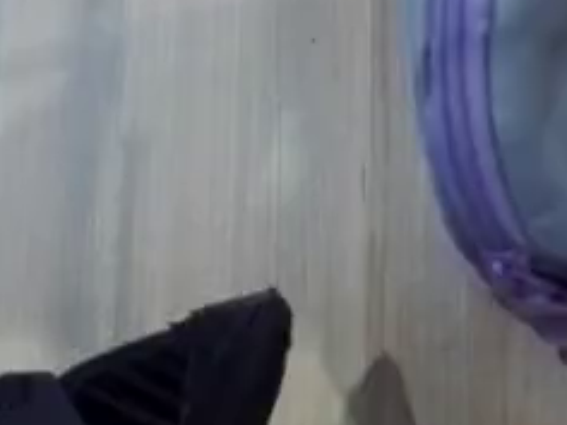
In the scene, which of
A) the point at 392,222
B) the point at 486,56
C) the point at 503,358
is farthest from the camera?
the point at 392,222

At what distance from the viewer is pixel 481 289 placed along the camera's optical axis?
0.253m

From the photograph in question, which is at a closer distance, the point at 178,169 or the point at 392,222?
the point at 392,222

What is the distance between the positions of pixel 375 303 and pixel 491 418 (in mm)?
50

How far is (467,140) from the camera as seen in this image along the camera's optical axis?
17.6 centimetres

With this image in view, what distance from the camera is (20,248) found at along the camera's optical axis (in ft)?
1.091

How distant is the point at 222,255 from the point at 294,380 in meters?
0.048

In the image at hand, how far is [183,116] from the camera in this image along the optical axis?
0.313 metres

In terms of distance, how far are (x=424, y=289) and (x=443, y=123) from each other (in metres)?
0.093

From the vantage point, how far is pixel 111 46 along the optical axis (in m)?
0.333

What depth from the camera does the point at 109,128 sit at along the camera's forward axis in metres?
0.326

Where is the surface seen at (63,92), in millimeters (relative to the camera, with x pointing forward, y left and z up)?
(338, 75, 42)

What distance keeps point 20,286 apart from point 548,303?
20.2cm

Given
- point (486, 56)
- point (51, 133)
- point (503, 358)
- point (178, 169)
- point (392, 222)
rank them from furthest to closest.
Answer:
point (51, 133) > point (178, 169) > point (392, 222) > point (503, 358) > point (486, 56)

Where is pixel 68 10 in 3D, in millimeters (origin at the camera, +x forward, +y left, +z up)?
(345, 74, 72)

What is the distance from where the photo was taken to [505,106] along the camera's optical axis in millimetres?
168

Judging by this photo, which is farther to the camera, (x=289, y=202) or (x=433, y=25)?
(x=289, y=202)

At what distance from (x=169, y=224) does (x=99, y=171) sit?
3.5cm

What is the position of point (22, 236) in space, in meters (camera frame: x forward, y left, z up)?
(0.333, 0.088, -0.009)

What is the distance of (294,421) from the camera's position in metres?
0.272

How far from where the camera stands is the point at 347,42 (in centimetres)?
29.1

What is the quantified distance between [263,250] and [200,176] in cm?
3.5

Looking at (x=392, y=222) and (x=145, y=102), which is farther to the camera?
(x=145, y=102)
